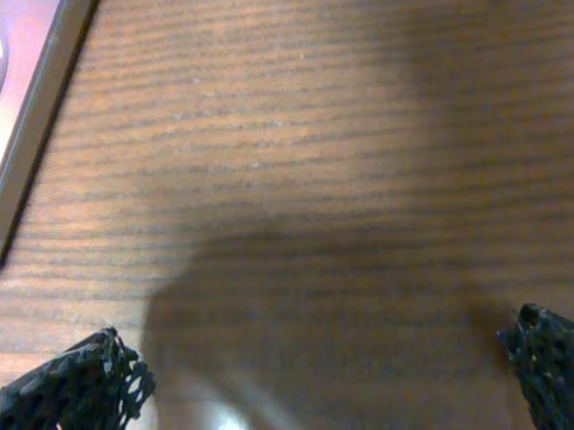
Question: How much lateral travel brings the tool tip in line with the phone? (in centimetres)
Answer: left: 8.6 centimeters

Question: What is the forward (approach-axis) distance from the jaw tips to the phone? (in centimetres)
Answer: 4.7 centimeters

